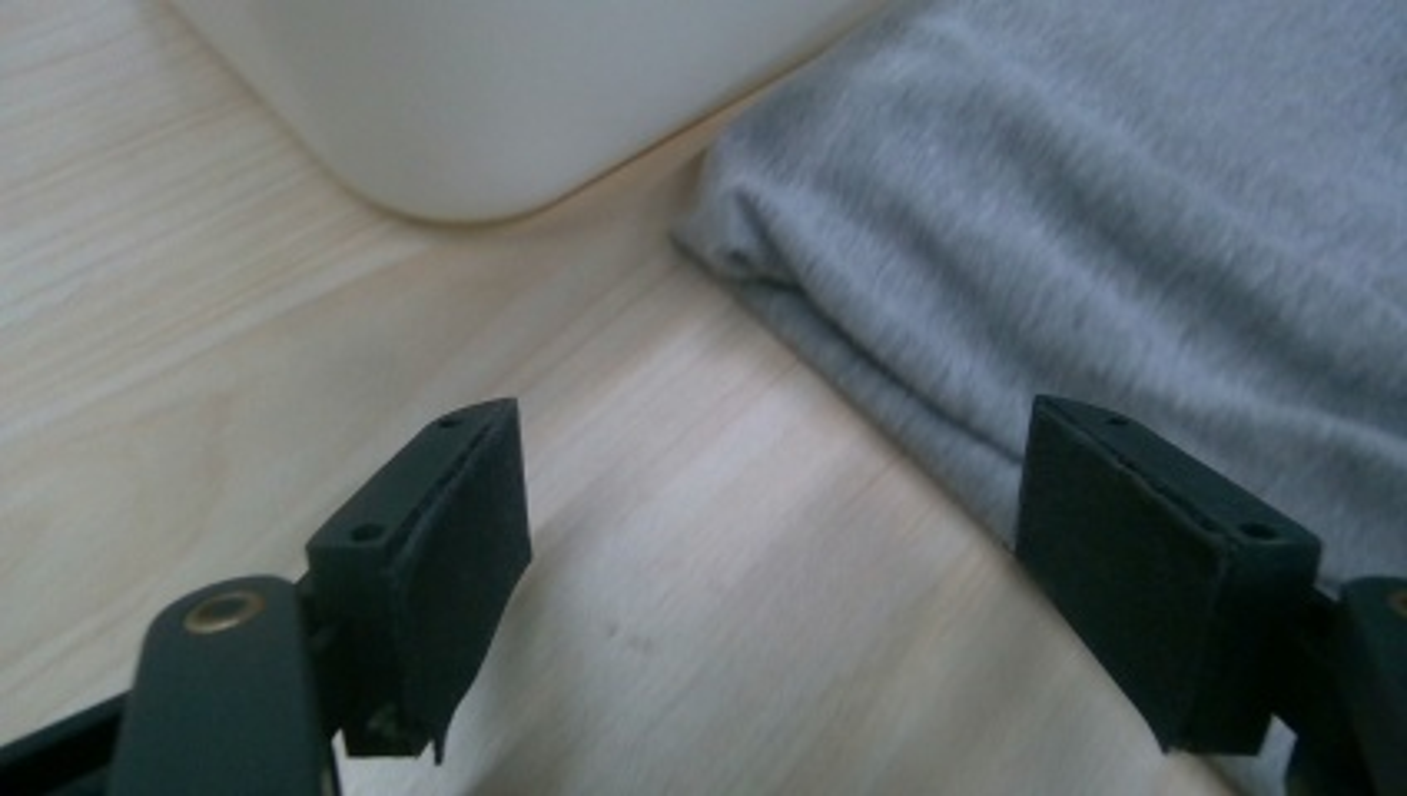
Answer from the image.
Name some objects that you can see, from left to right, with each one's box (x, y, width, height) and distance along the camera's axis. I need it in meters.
1. white plastic container: [173, 0, 706, 222], 0.117 m
2. gray folded cloth: [677, 0, 730, 587], 0.119 m

